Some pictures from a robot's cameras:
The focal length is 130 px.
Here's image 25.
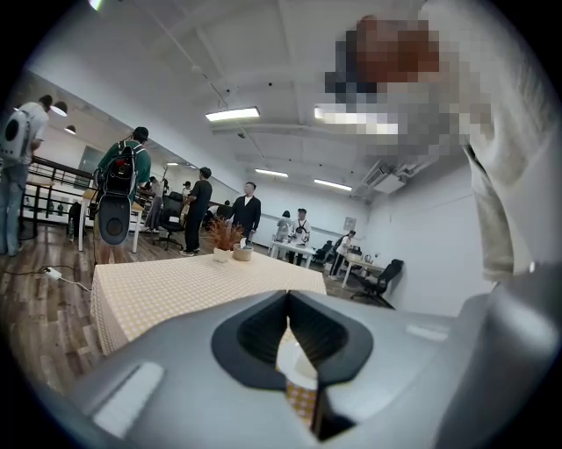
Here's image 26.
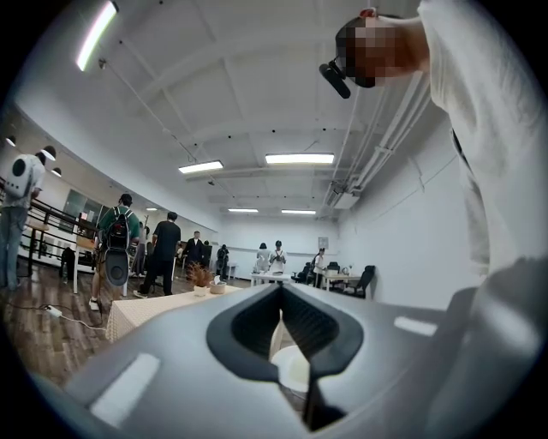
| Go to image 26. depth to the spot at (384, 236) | 7 feet. |
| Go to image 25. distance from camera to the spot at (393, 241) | 9 feet. |
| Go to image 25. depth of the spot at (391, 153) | 8 feet. |
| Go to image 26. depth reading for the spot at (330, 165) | 10 feet. |
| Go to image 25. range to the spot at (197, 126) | 9 feet. |
